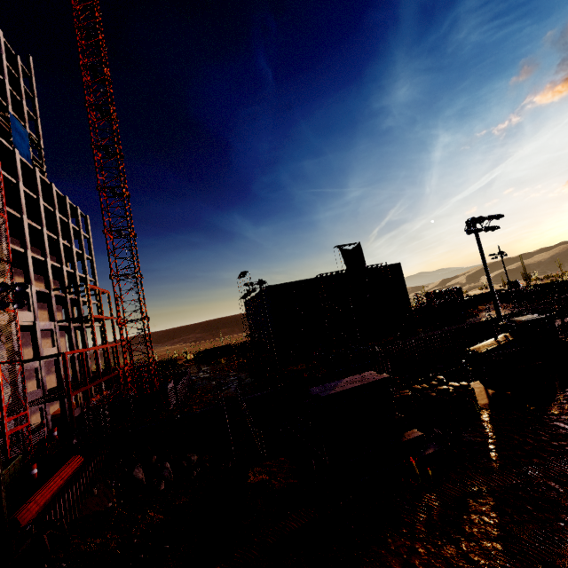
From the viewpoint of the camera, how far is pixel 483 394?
17.4 meters

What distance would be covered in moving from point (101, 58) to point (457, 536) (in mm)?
49761

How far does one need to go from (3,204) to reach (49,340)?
23.8 meters

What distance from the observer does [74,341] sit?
38.1 meters

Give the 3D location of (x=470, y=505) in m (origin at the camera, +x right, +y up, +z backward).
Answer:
(6.14, -7.27, -9.33)

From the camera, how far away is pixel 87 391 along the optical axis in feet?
101

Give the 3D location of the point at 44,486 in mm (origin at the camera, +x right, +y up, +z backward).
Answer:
(-13172, -11168, -15641)

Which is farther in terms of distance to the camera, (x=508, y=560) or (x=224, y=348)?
(x=224, y=348)

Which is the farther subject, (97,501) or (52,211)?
(52,211)

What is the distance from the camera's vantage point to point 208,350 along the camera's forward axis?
65.8m

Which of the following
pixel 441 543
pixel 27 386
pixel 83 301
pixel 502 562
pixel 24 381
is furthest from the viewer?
pixel 83 301

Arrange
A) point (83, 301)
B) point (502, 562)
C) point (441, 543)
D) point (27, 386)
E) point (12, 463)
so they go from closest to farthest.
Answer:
point (502, 562) → point (441, 543) → point (12, 463) → point (27, 386) → point (83, 301)

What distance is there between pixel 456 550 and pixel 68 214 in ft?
181

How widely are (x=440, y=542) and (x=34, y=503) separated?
18475 millimetres

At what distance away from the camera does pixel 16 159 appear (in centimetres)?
3216

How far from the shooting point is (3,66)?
4059 centimetres

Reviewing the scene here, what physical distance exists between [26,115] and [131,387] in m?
46.5

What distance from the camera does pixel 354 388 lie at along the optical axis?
1439 cm

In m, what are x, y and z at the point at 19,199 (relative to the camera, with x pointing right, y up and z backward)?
(-29.53, 9.45, -31.66)

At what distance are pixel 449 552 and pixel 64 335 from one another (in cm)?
5331

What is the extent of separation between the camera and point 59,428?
101 feet

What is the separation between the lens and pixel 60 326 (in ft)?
121

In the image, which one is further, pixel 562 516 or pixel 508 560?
pixel 562 516
